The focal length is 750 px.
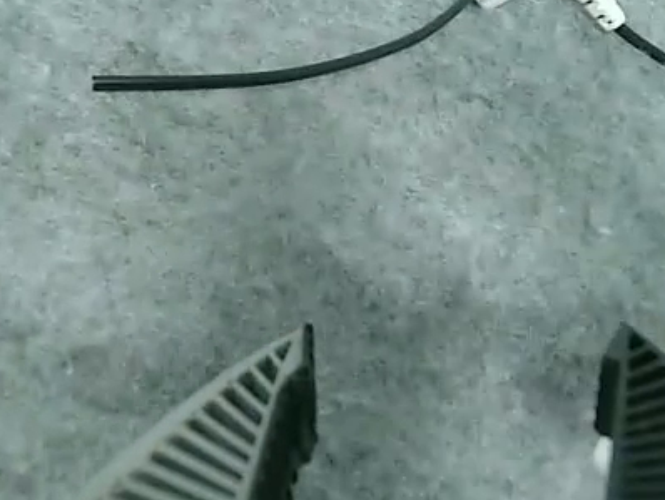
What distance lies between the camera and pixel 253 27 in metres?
0.218

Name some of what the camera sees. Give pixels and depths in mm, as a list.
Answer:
- grey bench (111, 251): 183 mm

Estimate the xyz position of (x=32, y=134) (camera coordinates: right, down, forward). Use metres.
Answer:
(-0.071, -0.028, 0.185)

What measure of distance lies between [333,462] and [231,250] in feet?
0.193

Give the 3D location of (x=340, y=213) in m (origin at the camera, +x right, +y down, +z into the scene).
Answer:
(0.002, -0.010, 0.210)

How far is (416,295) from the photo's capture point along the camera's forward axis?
212 mm

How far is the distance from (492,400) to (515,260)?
4.4cm

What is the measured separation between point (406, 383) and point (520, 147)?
91 mm

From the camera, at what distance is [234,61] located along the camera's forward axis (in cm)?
21.3

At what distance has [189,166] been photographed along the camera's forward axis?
197 millimetres

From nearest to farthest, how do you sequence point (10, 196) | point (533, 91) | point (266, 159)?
1. point (10, 196)
2. point (266, 159)
3. point (533, 91)

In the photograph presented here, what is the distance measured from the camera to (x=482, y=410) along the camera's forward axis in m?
0.210

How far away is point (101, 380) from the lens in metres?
0.174

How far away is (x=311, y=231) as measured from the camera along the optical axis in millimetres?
205

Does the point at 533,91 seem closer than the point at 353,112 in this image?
No

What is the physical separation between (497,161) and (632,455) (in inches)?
6.37

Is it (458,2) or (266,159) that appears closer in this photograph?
(266,159)

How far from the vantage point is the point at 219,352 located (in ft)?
0.610
